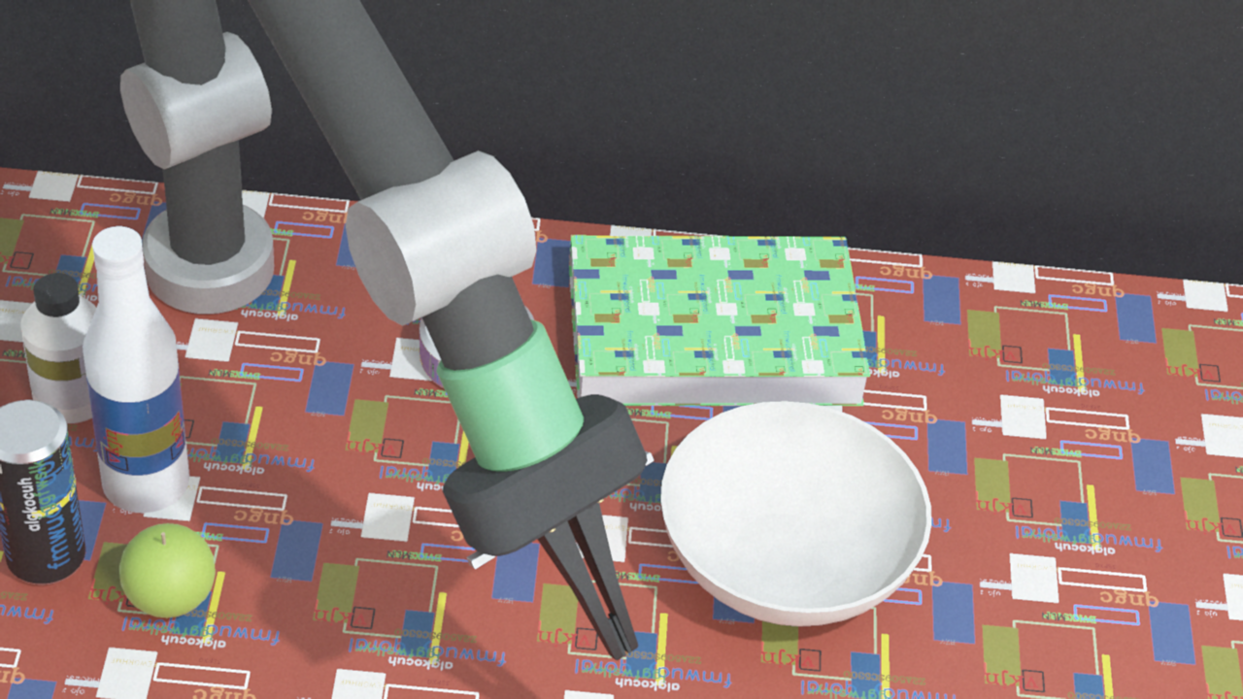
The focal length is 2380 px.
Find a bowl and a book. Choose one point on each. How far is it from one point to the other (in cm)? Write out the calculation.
Bowl: at (794, 512), depth ≈ 167.2 cm
Book: at (716, 320), depth ≈ 175.5 cm
Offset across the image ≈ 14.5 cm
Depth offset = 175.5 − 167.2 = 8.3 cm
Straight-line distance = √(offset across the image² + depth offset²) = √(14.5² + 8.3²) = 16.7 cm
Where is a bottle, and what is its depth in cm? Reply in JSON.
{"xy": [58, 346], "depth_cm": 163.2}
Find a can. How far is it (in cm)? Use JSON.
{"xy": [38, 494], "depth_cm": 151.9}
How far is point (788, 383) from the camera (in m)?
1.731
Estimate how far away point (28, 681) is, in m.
1.538
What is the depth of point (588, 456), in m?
1.367
